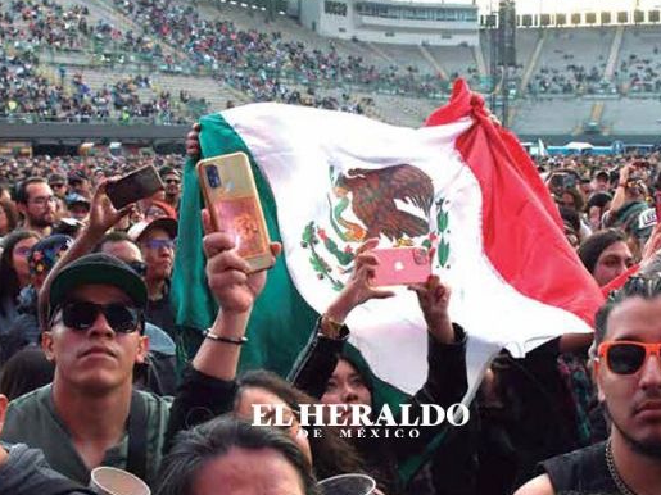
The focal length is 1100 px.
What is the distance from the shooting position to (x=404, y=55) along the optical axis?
218 feet

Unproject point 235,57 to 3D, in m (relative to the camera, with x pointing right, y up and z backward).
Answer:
(-4.57, 9.18, -53.28)

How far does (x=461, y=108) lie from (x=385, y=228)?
3.71 ft

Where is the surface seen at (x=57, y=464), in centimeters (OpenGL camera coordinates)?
(-72, -58, -295)

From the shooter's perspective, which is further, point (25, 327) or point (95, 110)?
point (95, 110)

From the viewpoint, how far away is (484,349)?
14.2ft

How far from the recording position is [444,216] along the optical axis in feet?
17.1

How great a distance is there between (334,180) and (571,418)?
5.66 feet

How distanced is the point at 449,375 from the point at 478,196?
1.87 metres

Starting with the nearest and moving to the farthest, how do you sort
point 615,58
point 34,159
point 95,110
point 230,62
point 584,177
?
point 584,177, point 34,159, point 95,110, point 230,62, point 615,58

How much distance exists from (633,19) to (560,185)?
2243 inches

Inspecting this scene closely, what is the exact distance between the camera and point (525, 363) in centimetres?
430

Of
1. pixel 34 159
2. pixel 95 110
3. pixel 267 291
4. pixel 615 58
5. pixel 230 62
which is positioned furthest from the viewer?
pixel 615 58

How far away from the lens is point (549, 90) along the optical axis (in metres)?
61.5

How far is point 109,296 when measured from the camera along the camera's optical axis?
3.05m

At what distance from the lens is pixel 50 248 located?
530cm

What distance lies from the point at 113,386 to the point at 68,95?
38.6m

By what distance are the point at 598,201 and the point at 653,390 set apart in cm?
920

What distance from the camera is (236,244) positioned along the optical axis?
295 cm

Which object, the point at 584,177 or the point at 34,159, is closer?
the point at 584,177

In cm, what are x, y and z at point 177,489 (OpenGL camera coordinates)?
(-29, -46, -210)

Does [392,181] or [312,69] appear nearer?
[392,181]

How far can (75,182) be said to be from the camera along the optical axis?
12.9 meters
